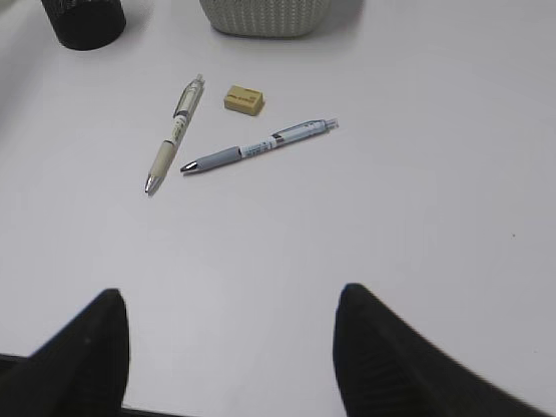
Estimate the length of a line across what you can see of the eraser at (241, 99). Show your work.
True size ≈ 3.5 cm
Endpoints: (227, 95), (263, 105)
Apparent size = sqrt((263 - 227)^2 + (105 - 95)^2) = 37 px
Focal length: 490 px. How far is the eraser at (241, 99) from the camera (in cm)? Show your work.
Distance from the camera = focal length * true size / apparent size = 490 * 3.5 / 37 = 46.4 cm
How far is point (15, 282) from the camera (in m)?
0.378
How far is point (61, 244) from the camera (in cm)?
39.4
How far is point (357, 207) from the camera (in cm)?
38.6
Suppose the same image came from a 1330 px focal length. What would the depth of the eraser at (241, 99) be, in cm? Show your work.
Distance from the camera = focal length * true size / apparent size = 1330 * 3.5 / 37 = 125.8 cm
